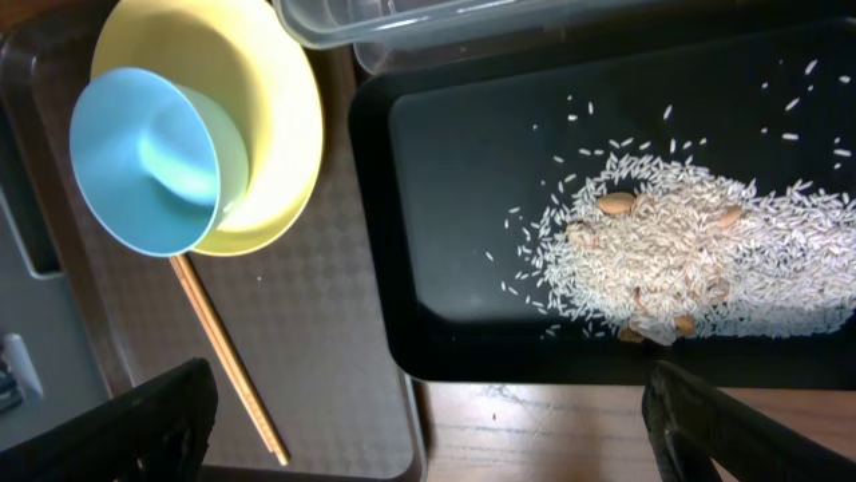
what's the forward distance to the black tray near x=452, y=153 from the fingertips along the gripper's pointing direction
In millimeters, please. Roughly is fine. 198 millimetres.
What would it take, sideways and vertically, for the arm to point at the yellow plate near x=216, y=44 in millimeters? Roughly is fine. Left 143 millimetres, up 70 millimetres.
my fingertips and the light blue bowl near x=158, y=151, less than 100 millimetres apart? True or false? False.
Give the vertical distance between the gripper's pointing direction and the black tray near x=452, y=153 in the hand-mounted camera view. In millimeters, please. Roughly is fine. Up 7 millimetres.
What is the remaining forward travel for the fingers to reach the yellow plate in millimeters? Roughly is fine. 247 millimetres.
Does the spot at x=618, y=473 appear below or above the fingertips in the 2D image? Below.
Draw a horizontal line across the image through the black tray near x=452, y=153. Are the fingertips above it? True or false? False.
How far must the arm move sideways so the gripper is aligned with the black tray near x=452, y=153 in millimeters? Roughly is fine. Right 17 millimetres.
